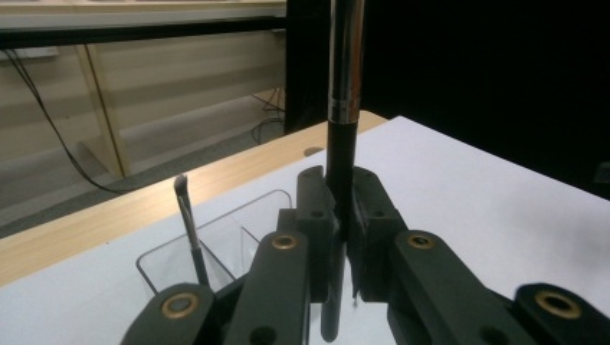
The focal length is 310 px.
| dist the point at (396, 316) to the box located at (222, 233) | 0.195 m |
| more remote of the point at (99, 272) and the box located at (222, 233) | the point at (99, 272) |
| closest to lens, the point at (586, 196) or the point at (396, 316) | the point at (396, 316) |
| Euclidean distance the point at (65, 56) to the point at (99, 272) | 1.135 m |
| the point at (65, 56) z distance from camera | 1.089 m |
